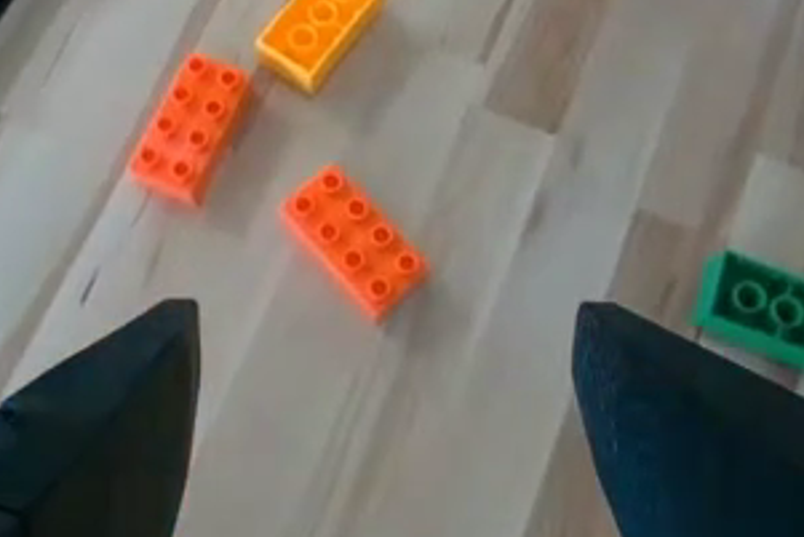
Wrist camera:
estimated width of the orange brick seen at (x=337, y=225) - 3 cm
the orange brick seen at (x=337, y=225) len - 6 cm
